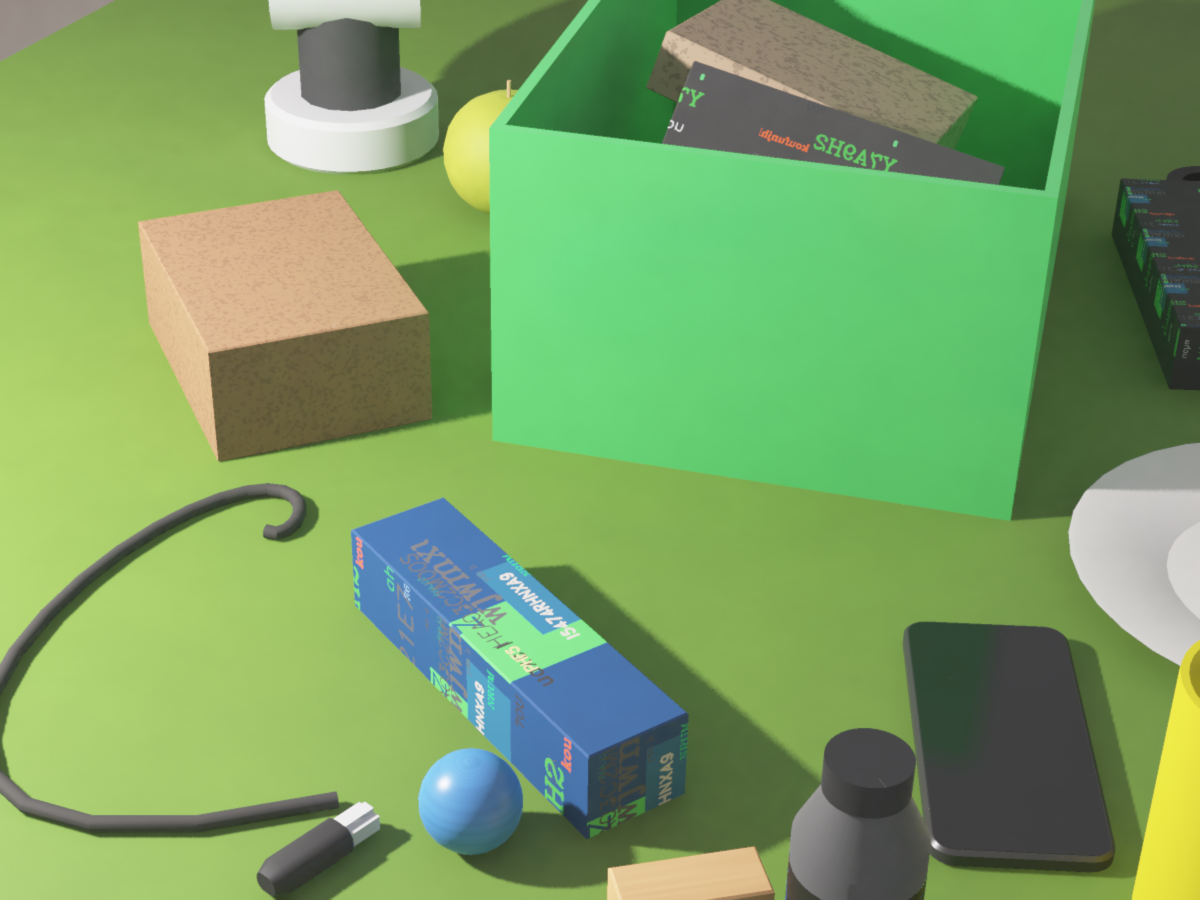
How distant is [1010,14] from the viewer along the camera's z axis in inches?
49.36

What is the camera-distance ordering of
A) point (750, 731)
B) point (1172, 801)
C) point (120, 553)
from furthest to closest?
point (120, 553)
point (750, 731)
point (1172, 801)

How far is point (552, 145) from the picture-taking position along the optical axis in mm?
958

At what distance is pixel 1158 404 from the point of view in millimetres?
1094

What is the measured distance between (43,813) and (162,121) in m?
0.687

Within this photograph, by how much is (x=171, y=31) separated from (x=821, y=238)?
2.438ft

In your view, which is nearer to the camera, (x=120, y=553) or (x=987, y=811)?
(x=987, y=811)

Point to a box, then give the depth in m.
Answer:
(285,324), 1.021 m

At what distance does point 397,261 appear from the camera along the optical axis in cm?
121.9

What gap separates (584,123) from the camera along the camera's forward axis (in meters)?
1.115

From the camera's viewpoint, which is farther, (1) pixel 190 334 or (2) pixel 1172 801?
(1) pixel 190 334

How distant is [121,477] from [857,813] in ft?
1.575

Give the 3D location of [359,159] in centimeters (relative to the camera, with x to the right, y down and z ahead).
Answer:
(-15.2, -18.3, 131.1)

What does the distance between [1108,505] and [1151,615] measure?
8.6 centimetres

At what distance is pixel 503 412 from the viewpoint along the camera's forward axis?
104.2 centimetres

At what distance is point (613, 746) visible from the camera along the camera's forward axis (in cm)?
78.9

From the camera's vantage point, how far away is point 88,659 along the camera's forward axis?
89.5cm

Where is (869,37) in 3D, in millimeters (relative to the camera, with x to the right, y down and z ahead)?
(166, -255, 1284)
